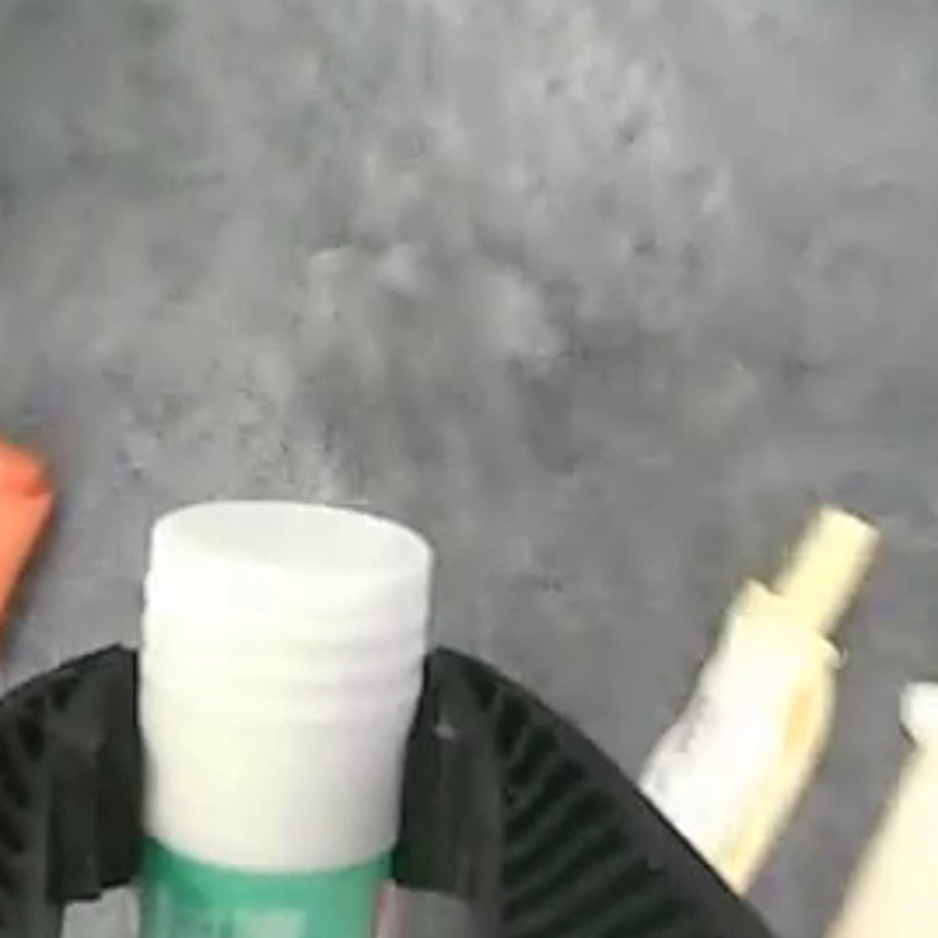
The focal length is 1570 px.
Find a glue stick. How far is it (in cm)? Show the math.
Location: (281, 656)
Endpoints: (140, 889), (388, 904)
Span in the image = √((388 − 140)² + (904 − 889)²) = 248 px
Physical span ≈ 1.9 cm
Depth = focal length × physical span ÷ span in the image = 1570 × 1.9 ÷ 248 = 12.0 cm
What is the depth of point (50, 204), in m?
0.154
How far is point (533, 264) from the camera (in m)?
0.155
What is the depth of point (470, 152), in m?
0.153
